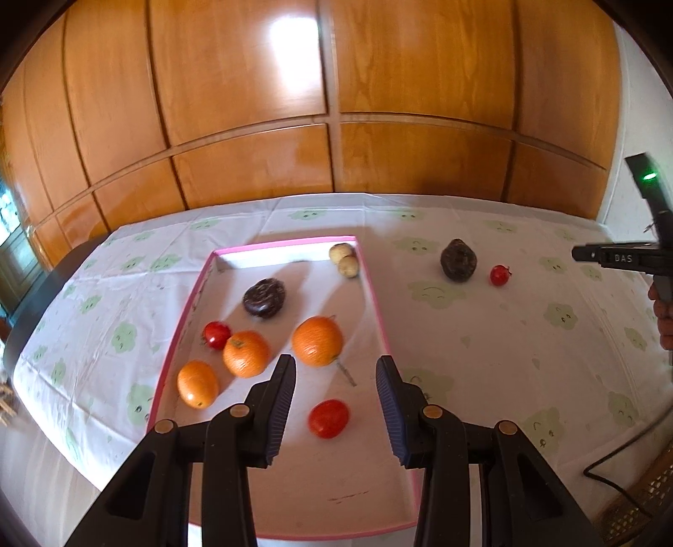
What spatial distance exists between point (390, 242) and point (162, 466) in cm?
35.1

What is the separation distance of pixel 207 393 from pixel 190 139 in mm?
532

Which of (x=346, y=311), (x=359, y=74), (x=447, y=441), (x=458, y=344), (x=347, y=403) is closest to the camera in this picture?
(x=447, y=441)

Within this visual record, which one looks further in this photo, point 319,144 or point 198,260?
point 319,144

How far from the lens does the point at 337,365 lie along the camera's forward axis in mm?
212

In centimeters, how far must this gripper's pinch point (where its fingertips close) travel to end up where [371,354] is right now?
9.5

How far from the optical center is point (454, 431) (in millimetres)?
64

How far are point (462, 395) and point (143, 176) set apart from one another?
2.524 ft

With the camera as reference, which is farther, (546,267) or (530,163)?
(530,163)

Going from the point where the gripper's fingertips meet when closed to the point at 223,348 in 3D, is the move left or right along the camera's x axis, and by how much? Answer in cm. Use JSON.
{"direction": "left", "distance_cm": 10.3}

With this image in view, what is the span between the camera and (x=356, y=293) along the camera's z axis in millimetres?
275

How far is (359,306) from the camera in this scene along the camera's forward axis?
0.855 feet

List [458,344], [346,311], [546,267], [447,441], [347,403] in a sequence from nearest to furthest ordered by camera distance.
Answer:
[447,441] < [347,403] < [458,344] < [346,311] < [546,267]

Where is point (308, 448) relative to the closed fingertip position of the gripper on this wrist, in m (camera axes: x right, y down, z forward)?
(-0.018, 0.076, 0.029)

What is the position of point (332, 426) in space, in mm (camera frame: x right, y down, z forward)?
(-1, 88, 155)

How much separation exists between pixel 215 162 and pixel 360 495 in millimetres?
603

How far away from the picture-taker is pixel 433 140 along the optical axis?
41.4cm

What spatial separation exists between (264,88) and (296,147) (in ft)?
0.471

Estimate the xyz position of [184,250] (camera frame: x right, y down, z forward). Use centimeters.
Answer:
(-24.9, -7.0, 37.4)

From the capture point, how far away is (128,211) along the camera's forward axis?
54.5cm

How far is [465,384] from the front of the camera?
191 millimetres

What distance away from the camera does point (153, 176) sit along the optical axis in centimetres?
48.0

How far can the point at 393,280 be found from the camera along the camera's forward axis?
294 mm

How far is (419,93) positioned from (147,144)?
611mm

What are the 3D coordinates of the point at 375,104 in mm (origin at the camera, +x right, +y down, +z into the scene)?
(75, -346, 379)

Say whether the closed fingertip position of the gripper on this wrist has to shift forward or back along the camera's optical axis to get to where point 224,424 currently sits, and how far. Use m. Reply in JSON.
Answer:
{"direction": "back", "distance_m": 0.064}

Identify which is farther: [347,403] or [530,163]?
[530,163]
